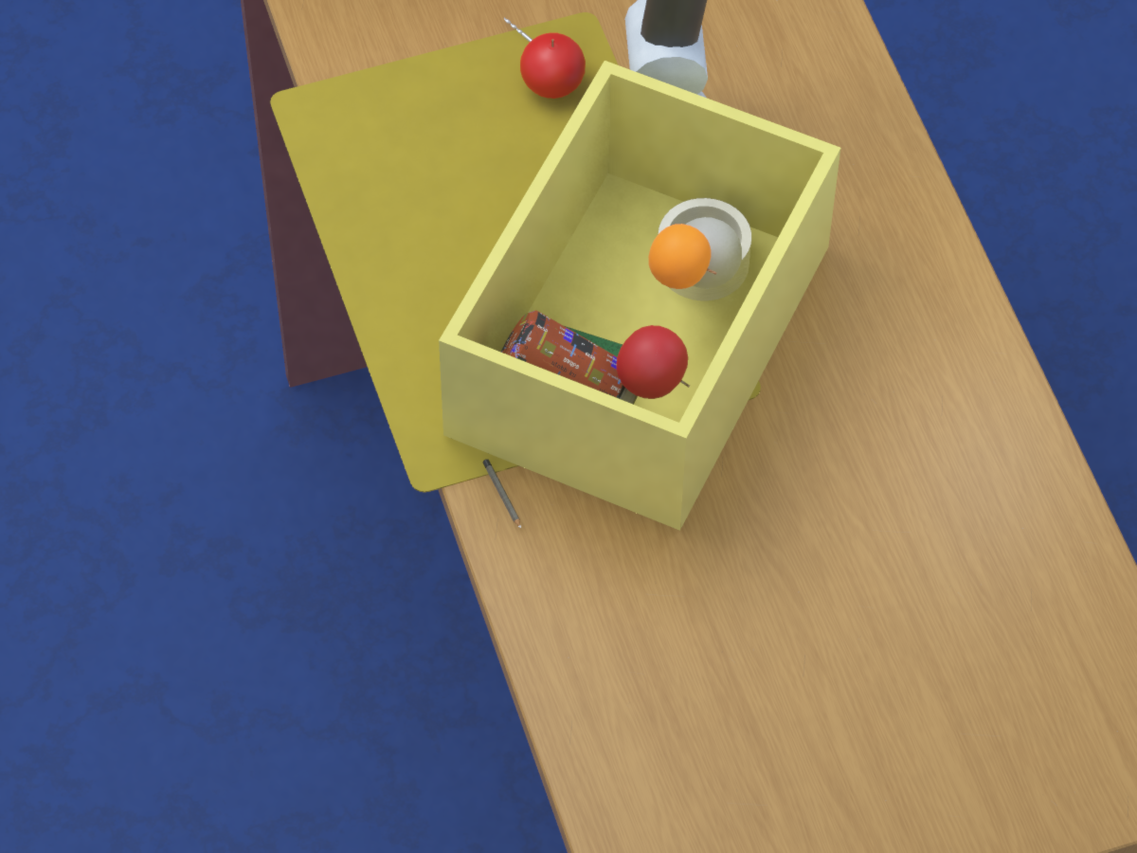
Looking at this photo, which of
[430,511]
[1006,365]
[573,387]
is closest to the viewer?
[573,387]

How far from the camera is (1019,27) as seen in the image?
186.65 inches

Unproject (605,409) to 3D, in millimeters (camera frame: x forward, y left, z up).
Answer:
(3104, -36, 16)

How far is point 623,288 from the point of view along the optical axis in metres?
3.38

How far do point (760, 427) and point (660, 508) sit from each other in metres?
0.15

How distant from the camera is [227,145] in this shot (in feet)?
15.15

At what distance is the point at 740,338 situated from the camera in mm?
3147

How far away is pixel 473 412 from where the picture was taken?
10.561ft

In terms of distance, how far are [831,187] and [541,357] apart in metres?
0.36

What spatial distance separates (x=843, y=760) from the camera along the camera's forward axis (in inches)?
121.68

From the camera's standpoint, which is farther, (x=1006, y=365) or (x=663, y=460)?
(x=1006, y=365)

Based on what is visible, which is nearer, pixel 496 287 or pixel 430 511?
pixel 496 287

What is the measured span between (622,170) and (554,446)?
0.38 m

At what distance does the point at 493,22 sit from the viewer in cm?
357.2

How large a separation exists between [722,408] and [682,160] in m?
0.32

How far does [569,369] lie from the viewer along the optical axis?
317.9 centimetres

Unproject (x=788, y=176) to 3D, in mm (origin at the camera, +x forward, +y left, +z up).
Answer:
(3320, -224, 254)

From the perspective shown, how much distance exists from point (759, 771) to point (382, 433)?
1383mm

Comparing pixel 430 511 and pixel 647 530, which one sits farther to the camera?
pixel 430 511

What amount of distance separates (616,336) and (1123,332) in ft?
4.33

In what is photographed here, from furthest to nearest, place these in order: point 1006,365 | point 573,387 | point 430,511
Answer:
point 430,511
point 1006,365
point 573,387

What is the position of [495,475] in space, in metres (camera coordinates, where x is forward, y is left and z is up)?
(3.249, 0.073, -0.049)

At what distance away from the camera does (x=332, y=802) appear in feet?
13.34
